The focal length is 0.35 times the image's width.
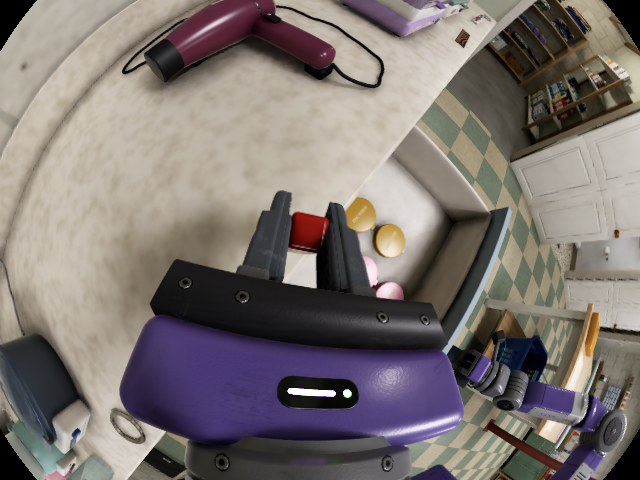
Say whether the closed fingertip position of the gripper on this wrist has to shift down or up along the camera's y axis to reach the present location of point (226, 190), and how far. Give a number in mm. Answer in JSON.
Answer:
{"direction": "up", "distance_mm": 35}

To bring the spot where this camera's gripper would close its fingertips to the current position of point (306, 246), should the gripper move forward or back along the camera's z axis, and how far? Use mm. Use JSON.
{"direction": "back", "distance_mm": 35}

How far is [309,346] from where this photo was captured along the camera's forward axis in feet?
0.178

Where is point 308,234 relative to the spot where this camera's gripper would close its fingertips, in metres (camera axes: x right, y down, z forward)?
(0.003, 0.015, -0.035)

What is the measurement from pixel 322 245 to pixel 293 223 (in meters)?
0.019

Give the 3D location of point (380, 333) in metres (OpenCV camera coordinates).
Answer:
(0.018, 0.028, 0.061)

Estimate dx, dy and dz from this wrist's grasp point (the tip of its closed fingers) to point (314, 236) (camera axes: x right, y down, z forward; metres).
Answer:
(0.007, 0.016, -0.034)

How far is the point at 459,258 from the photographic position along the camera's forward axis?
40.4 centimetres

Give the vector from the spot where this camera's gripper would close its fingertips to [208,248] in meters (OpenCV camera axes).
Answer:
(-0.107, 0.026, 0.061)

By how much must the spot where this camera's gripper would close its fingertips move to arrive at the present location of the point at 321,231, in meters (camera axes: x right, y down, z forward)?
(0.010, 0.013, -0.033)

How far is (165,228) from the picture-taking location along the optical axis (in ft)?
0.671

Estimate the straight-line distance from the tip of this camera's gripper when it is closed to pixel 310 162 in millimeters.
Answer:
113

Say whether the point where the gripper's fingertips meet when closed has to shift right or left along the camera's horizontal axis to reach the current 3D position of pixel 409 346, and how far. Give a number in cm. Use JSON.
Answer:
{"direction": "right", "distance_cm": 3.7}

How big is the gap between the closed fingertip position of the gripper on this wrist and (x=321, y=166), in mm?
112

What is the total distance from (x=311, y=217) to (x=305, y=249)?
1.7 centimetres

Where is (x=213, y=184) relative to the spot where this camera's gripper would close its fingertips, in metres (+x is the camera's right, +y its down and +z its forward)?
(-0.106, -0.043, 0.066)

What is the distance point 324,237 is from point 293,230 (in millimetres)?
17

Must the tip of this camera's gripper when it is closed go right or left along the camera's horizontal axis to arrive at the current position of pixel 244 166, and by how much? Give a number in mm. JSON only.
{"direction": "left", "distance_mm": 73}

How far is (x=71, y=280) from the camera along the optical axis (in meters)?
0.165

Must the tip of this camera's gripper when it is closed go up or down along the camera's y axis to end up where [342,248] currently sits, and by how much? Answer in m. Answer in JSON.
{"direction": "down", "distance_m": 0.022}
